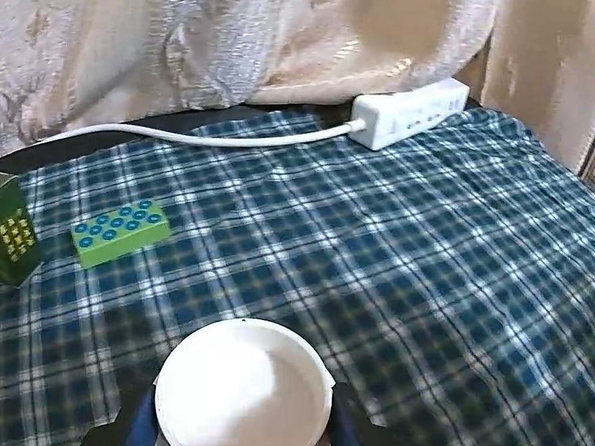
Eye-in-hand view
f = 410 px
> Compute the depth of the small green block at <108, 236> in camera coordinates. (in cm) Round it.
24
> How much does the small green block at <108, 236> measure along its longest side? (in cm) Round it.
6
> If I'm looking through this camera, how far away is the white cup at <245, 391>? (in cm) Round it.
11
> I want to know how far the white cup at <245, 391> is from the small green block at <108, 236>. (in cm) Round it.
16
